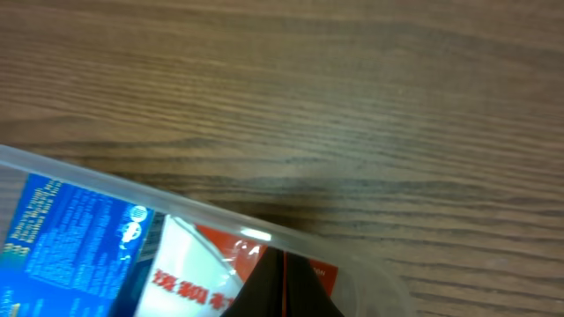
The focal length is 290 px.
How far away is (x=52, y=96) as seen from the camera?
0.687ft

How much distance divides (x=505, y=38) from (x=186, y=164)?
221 mm

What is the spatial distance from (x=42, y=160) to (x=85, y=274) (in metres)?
0.104

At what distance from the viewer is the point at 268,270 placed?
2.90 inches

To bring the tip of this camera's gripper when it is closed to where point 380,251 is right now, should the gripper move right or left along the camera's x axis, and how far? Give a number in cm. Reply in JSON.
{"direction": "right", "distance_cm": 6.0}

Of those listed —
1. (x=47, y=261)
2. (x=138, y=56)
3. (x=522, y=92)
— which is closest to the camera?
(x=47, y=261)

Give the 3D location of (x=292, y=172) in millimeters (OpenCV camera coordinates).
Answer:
(8, 9, 181)

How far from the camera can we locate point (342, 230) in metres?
0.172

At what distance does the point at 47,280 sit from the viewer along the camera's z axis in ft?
0.488

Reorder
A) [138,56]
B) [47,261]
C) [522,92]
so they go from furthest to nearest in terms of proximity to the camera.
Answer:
1. [138,56]
2. [522,92]
3. [47,261]

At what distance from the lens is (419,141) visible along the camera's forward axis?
0.576ft

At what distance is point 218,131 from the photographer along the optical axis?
0.191 m

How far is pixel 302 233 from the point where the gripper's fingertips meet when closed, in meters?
0.082

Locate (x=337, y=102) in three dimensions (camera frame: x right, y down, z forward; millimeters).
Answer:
(37, -36, 185)

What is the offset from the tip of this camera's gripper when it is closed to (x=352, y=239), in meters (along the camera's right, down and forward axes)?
(0.044, 0.014, 0.076)

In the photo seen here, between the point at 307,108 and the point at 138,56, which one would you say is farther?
the point at 138,56

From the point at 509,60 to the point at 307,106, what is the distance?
0.129 m

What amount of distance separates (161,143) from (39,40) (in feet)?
0.445

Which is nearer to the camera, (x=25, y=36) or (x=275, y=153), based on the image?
(x=275, y=153)

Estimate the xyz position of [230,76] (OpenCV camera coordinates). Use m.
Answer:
(-0.034, -0.056, 0.196)

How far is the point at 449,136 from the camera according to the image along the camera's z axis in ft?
0.572

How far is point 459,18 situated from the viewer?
0.608 ft

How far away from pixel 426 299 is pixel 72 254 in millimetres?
196

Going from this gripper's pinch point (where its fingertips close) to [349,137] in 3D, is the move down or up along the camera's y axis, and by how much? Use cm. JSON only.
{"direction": "up", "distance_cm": 4.7}

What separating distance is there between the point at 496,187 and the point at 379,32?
12.1 cm

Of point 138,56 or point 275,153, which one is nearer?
point 275,153

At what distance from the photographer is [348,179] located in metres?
0.177
